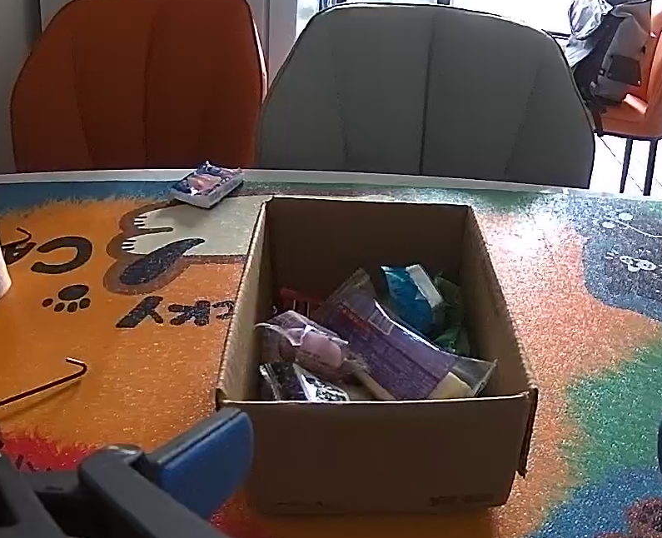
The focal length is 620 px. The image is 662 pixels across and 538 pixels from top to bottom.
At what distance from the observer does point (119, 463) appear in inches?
3.66

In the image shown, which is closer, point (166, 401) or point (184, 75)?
point (166, 401)

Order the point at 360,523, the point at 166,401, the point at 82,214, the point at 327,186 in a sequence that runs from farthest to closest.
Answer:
the point at 327,186 > the point at 82,214 > the point at 166,401 > the point at 360,523

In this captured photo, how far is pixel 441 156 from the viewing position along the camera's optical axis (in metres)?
0.881

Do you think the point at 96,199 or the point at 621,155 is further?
the point at 621,155

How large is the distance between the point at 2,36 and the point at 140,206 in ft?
2.141

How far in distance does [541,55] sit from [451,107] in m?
0.151

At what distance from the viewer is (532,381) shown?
0.289m

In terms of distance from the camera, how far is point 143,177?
0.701 m

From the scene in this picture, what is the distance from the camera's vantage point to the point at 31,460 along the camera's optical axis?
364mm

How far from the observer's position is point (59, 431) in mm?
386

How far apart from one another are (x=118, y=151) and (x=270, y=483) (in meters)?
0.857

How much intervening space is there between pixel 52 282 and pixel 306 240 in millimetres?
249

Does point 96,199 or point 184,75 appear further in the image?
point 184,75

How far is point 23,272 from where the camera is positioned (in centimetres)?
53.8

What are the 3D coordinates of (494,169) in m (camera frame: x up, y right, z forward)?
(0.143, 0.231, 0.857)

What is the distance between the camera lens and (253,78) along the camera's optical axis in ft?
3.139

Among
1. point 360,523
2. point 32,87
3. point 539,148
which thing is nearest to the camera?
point 360,523

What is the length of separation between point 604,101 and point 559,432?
5.993 ft

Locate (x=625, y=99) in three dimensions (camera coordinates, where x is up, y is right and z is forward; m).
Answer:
(0.600, 1.005, 1.925)

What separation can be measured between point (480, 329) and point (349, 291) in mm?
92

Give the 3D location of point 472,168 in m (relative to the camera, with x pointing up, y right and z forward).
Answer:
(0.145, 0.201, 0.869)

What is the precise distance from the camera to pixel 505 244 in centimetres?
59.3
